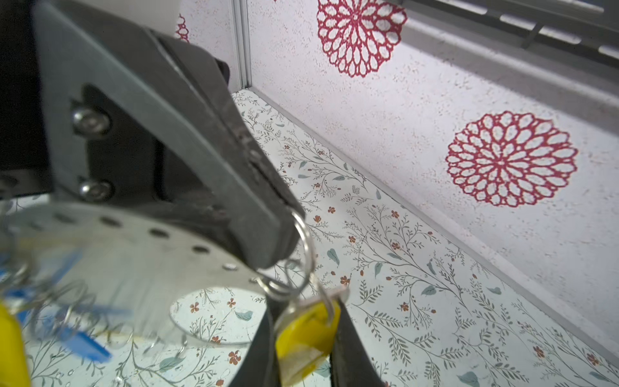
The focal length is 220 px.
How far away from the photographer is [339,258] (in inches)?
16.25

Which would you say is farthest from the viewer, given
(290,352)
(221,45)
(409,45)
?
(221,45)

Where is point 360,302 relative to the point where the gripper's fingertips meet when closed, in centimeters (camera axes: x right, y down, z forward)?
(9.2, 13.1, 27.6)

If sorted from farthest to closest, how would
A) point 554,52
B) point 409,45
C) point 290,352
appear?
1. point 409,45
2. point 554,52
3. point 290,352

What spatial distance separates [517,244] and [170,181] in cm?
58.8

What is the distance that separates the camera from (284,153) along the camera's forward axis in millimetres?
571

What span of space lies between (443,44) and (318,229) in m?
0.378

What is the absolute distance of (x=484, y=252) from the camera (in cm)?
47.1

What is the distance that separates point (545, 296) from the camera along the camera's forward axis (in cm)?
42.3

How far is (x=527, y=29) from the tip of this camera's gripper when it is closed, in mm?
328

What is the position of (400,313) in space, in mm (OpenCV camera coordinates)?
(158, 199, 366)

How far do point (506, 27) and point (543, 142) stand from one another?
8.10 inches

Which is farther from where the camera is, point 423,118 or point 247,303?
point 423,118

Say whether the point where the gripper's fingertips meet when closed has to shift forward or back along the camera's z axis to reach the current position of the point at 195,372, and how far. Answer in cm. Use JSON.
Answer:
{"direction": "forward", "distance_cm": 19.7}

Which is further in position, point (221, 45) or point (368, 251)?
point (221, 45)

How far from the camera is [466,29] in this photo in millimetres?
255

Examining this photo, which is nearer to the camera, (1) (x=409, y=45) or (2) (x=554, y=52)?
(2) (x=554, y=52)

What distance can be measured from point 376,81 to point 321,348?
1.642ft

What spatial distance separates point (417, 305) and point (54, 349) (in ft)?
1.763

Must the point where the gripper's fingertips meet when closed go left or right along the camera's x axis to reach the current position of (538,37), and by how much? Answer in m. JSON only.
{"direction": "right", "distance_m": 0.234}

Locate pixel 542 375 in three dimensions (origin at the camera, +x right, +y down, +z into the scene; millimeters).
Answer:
(365, 273, 337)

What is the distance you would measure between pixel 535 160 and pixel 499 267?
21.3 cm

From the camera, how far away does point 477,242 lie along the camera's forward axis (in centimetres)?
47.7

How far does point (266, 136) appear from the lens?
1.976 ft

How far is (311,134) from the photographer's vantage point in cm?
63.8

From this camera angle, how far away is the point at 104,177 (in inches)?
2.68

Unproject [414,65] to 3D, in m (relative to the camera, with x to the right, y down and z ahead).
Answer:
(0.201, -0.217, 0.408)
